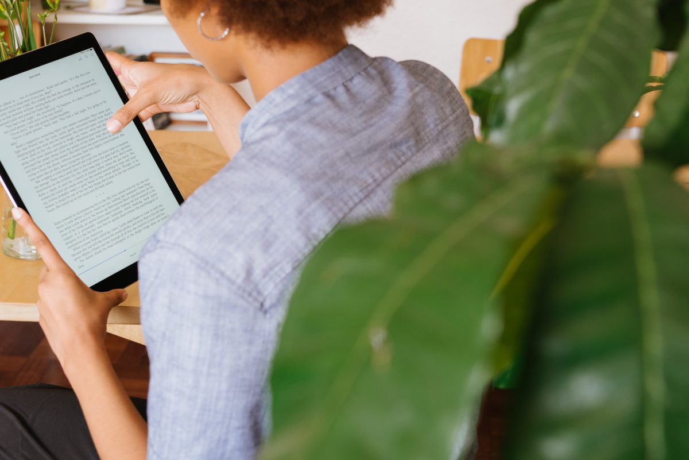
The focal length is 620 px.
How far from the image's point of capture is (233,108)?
119cm

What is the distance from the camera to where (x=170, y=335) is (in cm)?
58

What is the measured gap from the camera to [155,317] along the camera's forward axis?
0.59 metres

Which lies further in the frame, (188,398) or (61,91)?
(61,91)

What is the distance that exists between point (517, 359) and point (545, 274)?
0.47ft

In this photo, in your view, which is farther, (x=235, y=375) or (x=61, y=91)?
(x=61, y=91)

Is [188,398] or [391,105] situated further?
[391,105]

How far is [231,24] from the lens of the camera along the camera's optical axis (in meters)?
0.73

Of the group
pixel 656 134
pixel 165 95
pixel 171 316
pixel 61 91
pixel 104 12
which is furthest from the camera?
pixel 104 12

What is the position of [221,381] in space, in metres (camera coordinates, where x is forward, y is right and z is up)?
(0.58, -0.12, -0.14)

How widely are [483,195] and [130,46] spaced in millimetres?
2585

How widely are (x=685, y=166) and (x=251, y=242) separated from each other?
364 mm

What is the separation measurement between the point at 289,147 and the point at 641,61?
38 cm

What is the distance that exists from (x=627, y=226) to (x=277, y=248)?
40 cm

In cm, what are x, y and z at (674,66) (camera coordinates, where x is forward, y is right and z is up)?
(30, 16, 8)

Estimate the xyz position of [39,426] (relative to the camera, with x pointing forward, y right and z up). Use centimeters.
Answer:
(97, -48, -31)

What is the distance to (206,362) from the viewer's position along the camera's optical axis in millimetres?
576

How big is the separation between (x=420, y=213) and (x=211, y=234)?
381 mm

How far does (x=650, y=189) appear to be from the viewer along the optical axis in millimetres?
214

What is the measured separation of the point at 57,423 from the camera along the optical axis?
97cm

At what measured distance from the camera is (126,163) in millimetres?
935

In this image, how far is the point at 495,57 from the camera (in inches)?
68.2

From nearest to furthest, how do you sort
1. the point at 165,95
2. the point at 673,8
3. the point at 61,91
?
1. the point at 673,8
2. the point at 61,91
3. the point at 165,95
